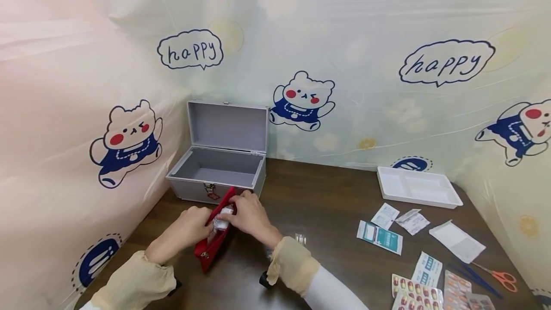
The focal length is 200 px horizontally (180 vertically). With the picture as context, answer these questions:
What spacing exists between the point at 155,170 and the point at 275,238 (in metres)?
0.425

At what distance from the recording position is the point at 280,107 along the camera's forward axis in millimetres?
627

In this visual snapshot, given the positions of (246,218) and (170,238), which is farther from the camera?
(246,218)

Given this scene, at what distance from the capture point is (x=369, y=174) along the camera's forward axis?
76.5 cm

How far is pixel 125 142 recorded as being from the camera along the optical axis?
448 millimetres

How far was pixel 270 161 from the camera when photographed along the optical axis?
2.781 ft

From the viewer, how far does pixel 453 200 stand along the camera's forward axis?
25.24 inches

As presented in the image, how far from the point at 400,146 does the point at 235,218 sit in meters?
0.575

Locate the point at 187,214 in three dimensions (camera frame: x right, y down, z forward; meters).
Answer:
(-0.190, 0.133, 0.403)

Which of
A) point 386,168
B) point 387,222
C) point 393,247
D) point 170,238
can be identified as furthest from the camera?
point 386,168

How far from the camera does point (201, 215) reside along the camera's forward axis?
409mm

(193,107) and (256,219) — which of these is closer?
(256,219)

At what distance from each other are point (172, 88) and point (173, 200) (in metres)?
0.372

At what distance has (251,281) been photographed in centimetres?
46.9

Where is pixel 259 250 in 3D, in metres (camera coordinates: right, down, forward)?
(-0.064, 0.289, 0.549)

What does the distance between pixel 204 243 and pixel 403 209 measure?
588 mm

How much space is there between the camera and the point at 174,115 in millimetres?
598

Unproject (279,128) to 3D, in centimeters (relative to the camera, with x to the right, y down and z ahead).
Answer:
(-1.3, -9.8, 69.7)

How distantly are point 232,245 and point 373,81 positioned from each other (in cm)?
60.8

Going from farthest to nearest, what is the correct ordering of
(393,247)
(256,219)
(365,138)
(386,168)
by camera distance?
(386,168), (365,138), (393,247), (256,219)

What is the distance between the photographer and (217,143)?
0.696 meters

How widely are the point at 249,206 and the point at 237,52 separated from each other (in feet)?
1.468

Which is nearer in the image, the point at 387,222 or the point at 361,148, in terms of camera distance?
the point at 387,222
